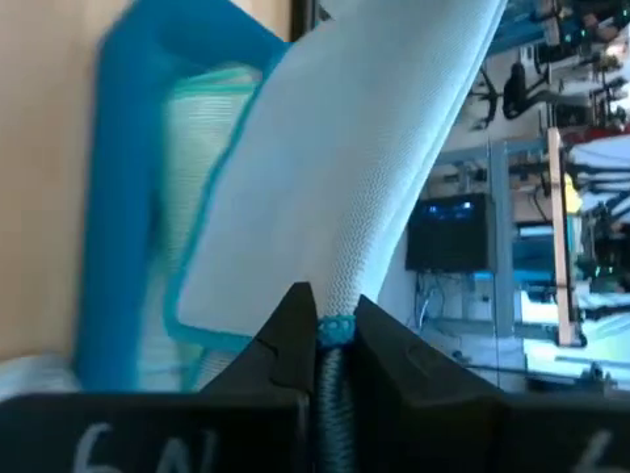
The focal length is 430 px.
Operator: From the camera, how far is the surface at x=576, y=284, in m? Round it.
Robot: 2.68 metres
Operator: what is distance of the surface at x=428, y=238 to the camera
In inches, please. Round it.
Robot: 109 inches
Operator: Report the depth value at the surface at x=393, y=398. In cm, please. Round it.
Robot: 6 centimetres
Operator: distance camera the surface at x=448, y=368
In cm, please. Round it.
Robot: 7 centimetres
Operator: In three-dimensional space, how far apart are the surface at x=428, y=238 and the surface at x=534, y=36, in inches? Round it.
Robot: 61 inches
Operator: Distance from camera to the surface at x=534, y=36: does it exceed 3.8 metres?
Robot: no
